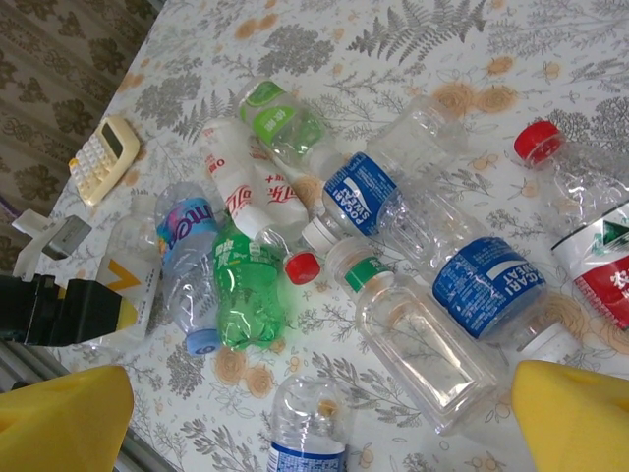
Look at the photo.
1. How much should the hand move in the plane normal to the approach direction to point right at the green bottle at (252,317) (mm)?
left 56 and down 134
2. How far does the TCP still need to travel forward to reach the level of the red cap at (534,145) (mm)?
217
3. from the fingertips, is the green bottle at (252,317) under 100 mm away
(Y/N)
N
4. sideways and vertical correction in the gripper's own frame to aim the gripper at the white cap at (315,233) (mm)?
left 1 and down 70
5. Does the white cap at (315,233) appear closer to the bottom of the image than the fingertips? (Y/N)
N
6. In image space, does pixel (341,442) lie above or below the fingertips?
below
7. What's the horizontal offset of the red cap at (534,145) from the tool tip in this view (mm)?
right 163
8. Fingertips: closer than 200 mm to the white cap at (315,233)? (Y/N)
N
